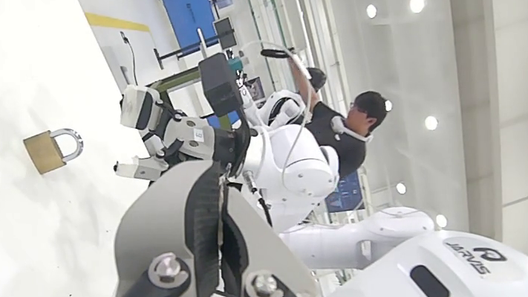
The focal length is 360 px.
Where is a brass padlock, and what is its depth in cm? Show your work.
Pixel: (41, 147)
Opposite edges: (48, 130), (62, 165)
Apparent size = sqrt((62 - 48)**2 + (165 - 130)**2) = 38 px
Physical size ~ 4.3 cm
Depth = focal length * physical size / apparent size = 360 * 4.3 / 38 = 40.7 cm
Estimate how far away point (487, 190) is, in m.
3.978
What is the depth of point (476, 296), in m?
0.373
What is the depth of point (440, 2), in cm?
366.6
